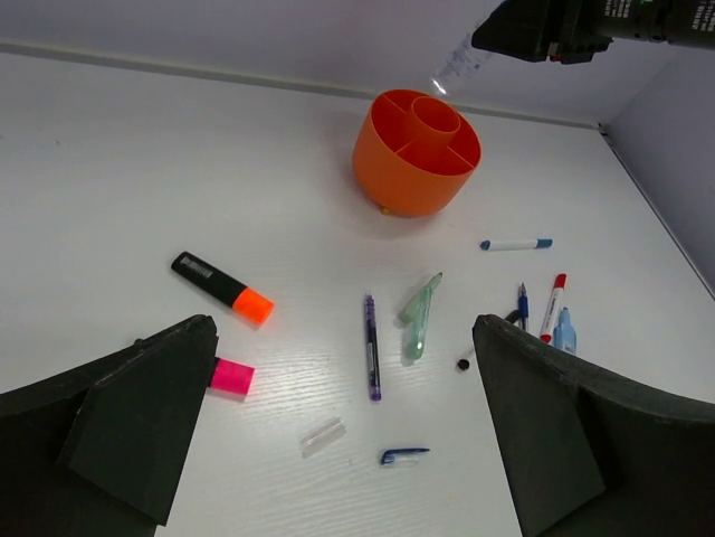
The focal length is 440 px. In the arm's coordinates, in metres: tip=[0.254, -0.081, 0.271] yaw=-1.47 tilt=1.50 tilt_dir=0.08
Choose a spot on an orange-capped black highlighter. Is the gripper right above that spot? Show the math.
Orange-capped black highlighter: at (221, 289)
Where the gripper would land: (252, 468)
Error right in the picture ≈ -0.052 m
Error up in the picture ≈ 0.153 m
Picture right, in the arm's axes = (cos(yaw), sin(yaw)) = (cos(-1.47), sin(-1.47)) = (0.101, -0.995)
Picture up, in the arm's axes = (-sin(yaw), cos(yaw)) = (0.995, 0.101)
Move = error right × picture right + error up × picture up = -0.052 × (0.101, -0.995) + 0.153 × (0.995, 0.101) = (0.147, 0.067) m
Target = tip + move = (0.254, -0.081) + (0.147, 0.067) = (0.401, -0.014) m
Length of the move = √(0.147² + 0.067²) = 0.162 m
Lined up (within 0.02 m)? 0.162 ≥ 0.02, so no
